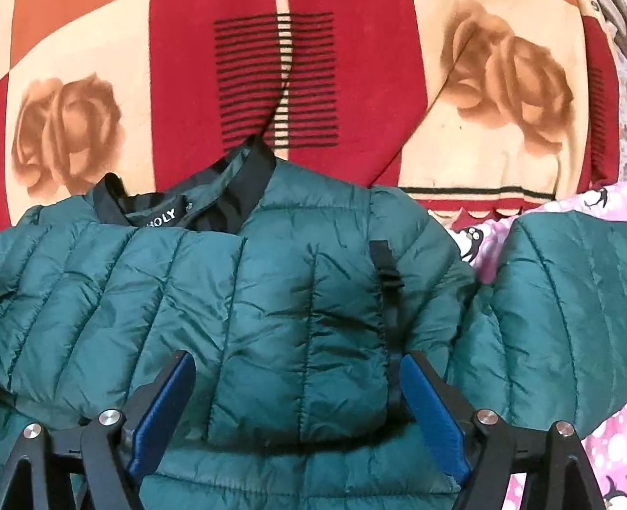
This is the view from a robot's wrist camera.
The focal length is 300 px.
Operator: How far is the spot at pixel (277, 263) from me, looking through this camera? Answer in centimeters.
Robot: 20.1 cm
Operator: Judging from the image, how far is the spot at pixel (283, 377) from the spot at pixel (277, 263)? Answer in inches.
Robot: 3.0 in
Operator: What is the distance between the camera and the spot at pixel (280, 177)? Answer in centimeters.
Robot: 23.4 cm
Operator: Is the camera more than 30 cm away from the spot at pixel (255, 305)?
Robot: no
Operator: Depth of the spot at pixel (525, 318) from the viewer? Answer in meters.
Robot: 0.141 m
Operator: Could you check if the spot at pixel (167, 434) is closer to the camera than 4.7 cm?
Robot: no
